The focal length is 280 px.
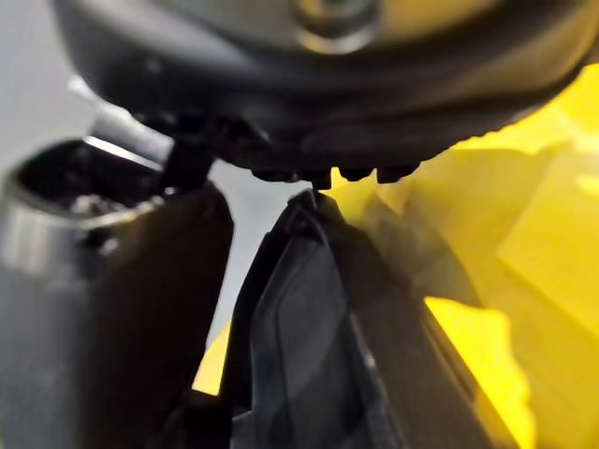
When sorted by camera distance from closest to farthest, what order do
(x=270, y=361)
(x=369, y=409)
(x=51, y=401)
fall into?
(x=51, y=401) → (x=369, y=409) → (x=270, y=361)

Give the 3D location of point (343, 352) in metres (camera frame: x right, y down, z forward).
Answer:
(0.011, 0.037, 0.085)

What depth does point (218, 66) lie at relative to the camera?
4.3 centimetres

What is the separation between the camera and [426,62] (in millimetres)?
45

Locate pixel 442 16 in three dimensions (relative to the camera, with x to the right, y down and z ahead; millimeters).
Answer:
(20, -31, 41)

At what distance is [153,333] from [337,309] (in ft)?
0.19

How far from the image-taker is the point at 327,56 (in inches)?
1.70

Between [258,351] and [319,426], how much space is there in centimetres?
6.5

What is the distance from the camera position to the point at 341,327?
0.09 metres

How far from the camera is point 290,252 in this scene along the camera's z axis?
15.4 cm

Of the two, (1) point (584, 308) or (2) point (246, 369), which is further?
(2) point (246, 369)

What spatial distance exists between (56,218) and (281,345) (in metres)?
0.11

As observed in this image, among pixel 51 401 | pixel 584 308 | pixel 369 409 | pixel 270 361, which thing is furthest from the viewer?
pixel 270 361

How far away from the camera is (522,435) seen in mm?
88

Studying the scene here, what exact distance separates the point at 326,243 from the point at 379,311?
0.04 meters

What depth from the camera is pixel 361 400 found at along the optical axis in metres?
0.07

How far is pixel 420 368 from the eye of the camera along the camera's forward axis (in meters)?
0.08

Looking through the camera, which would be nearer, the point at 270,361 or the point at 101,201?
the point at 101,201

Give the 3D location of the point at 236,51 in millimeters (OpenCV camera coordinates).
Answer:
(-10, -26, 41)

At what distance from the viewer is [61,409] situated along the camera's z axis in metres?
0.04

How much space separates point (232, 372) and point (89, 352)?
5.24 inches

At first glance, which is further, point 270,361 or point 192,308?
point 270,361

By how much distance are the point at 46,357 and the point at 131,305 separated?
0.045ft
